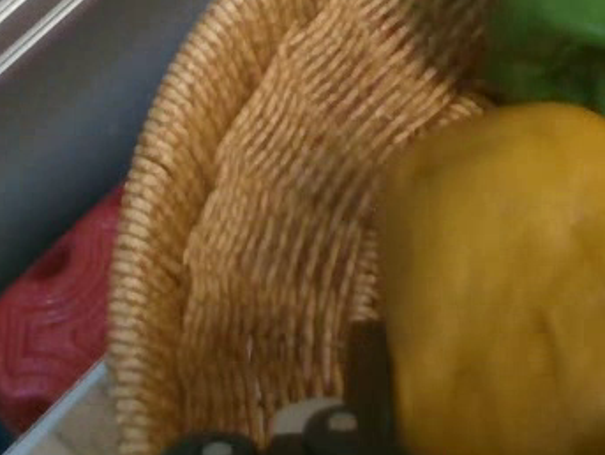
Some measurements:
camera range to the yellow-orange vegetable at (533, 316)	16.9 cm.
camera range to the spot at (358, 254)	27.6 cm.
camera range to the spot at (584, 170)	18.0 cm.
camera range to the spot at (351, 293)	27.5 cm.
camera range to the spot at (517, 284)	17.1 cm.
